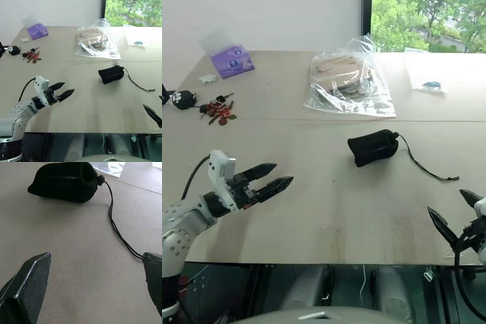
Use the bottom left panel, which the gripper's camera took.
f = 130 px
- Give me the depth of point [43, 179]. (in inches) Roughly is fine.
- Close to 9 inches.
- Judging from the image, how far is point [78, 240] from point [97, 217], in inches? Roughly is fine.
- I'd say 3 inches.
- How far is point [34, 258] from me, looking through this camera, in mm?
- Estimated at 81 millimetres.
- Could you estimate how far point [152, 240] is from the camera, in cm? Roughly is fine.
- It's 23 centimetres away.
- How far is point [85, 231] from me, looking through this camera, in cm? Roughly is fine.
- Its depth is about 23 centimetres.
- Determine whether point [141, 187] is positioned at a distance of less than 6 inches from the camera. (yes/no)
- no
